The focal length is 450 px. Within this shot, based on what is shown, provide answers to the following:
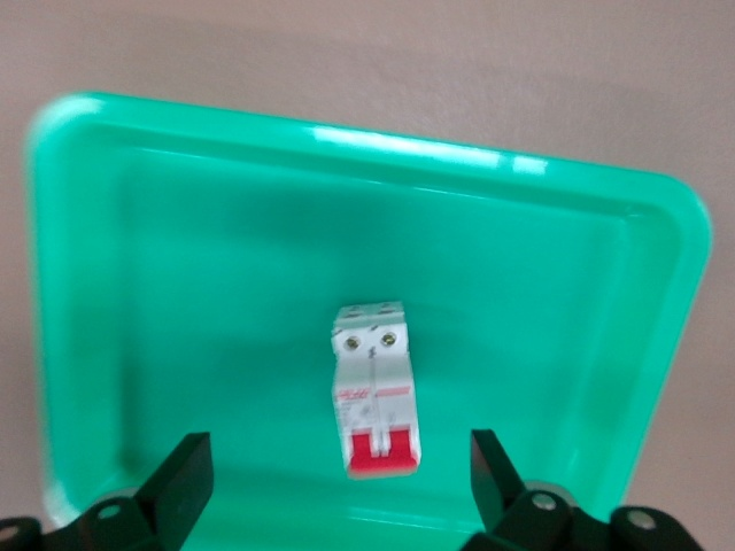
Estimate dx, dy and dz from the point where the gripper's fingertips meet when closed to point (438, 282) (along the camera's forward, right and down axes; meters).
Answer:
(0.085, 0.049, -0.057)

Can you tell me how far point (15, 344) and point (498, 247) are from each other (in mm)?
290

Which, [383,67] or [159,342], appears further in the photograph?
[159,342]

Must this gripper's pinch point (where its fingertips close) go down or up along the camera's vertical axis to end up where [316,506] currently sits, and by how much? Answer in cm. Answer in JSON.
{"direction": "down", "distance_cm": 8.9}

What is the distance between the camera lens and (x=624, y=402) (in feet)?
0.794

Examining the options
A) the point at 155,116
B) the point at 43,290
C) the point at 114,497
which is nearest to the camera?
the point at 114,497

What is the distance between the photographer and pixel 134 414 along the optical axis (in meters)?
0.275

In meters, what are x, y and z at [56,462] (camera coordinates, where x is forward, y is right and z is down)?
(0.254, -0.181, 0.107)

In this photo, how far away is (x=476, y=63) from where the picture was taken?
0.219m

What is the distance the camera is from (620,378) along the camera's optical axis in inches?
9.59

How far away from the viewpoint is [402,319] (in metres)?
0.220

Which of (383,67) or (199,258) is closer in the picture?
(383,67)

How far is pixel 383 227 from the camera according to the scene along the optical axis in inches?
9.49

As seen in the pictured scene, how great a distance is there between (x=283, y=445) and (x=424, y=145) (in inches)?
7.85

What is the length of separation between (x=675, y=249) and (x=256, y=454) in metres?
0.263

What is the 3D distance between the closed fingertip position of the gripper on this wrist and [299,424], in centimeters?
11.9

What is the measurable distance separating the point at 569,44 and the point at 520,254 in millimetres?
107

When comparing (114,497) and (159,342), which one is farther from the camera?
(159,342)

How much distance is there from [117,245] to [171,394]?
95 millimetres

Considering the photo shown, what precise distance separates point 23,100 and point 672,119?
33.3 cm

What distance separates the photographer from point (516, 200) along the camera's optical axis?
23.5 centimetres

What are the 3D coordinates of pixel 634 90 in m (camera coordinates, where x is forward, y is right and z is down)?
(0.221, 0.133, -0.094)

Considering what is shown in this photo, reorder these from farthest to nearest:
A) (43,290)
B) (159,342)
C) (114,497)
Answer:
(159,342), (43,290), (114,497)

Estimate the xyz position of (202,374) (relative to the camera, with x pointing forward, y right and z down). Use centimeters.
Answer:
(26.6, -10.1, 5.9)

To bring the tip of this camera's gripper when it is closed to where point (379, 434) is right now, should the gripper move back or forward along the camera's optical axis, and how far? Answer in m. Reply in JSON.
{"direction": "forward", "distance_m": 0.036}

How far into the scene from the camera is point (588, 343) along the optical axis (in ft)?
0.843

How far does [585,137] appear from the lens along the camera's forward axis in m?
0.228
